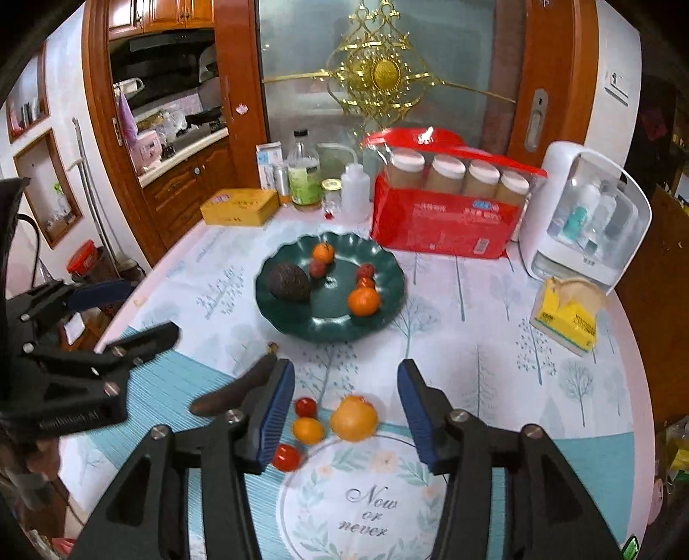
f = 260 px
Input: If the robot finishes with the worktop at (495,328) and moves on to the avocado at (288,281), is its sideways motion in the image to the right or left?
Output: left
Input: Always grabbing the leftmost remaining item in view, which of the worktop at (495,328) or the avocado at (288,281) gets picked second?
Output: the worktop
